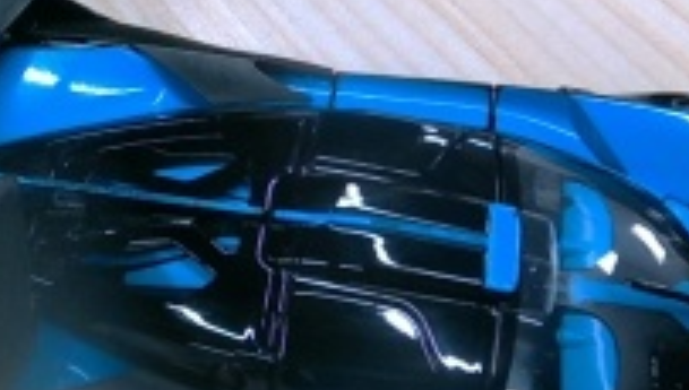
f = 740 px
depth from camera for the spot at (5, 374) 75 mm
please estimate depth for the spot at (280, 178) 96 mm
How far into the scene is the spot at (520, 100), counting from the camera? 113 mm
